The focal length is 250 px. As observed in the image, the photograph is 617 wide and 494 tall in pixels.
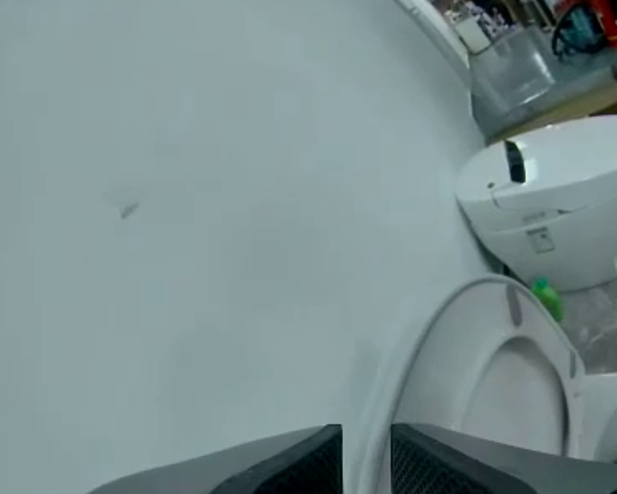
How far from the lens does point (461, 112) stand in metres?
1.335

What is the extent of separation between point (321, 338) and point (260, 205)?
0.209 metres

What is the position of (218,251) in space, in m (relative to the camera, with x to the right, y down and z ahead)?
(-0.111, 0.004, 0.313)

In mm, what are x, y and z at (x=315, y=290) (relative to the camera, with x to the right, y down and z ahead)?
(9, 62, 361)

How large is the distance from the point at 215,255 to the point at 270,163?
179 millimetres

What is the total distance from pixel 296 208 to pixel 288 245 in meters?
0.067

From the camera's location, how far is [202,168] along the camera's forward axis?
1.130 ft

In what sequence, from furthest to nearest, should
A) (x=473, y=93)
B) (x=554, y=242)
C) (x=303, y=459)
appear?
(x=473, y=93) → (x=554, y=242) → (x=303, y=459)

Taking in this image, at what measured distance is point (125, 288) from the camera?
246mm

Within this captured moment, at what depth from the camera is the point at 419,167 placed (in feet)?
2.286

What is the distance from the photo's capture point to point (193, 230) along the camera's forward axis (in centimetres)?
30.8

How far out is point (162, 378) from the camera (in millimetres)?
227

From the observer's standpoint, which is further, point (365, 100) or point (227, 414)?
point (365, 100)

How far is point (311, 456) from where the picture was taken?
7.1 cm

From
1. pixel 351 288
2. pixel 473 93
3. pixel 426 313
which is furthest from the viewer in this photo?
pixel 473 93

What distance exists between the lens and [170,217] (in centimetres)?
30.0

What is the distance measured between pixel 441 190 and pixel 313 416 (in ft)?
2.408

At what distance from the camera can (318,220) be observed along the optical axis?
416 millimetres

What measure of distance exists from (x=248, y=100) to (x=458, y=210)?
2.273ft

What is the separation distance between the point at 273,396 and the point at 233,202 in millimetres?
258

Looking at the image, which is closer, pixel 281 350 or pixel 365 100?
pixel 281 350

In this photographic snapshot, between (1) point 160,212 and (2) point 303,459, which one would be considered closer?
(2) point 303,459

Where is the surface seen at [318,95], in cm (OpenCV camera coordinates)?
(1.2, -34.5, 55.3)
